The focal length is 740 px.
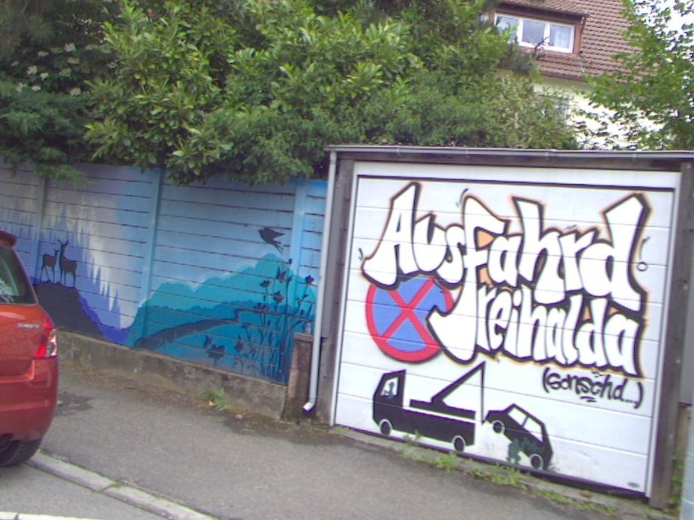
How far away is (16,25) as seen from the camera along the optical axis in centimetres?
711

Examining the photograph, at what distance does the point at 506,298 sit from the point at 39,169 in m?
4.92

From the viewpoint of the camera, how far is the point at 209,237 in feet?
23.8

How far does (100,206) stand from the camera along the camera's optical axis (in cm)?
811

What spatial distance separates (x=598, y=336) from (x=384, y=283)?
182cm

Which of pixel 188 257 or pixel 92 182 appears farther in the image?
pixel 92 182

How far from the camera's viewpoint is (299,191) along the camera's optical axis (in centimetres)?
666

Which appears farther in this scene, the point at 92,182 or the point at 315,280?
the point at 92,182

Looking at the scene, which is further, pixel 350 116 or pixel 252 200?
pixel 252 200

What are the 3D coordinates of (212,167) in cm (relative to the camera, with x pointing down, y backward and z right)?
(-80, -667, -119)

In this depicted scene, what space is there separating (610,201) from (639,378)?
1.26 m

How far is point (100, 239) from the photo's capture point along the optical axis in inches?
318

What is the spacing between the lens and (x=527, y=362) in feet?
18.3

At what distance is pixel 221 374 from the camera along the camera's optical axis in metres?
6.94

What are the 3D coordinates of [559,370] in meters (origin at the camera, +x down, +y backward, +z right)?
(0.81, -5.53, 1.62)

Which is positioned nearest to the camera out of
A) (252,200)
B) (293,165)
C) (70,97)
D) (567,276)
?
(567,276)

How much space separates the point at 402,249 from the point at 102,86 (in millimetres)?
3234

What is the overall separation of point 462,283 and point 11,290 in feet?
10.7

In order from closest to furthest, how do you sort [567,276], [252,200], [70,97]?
[567,276], [252,200], [70,97]

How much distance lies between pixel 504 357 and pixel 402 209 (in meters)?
1.47

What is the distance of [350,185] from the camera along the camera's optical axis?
639cm

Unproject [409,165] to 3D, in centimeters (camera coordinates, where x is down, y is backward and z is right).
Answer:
(-80, -653, 56)

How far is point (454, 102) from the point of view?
6.78m
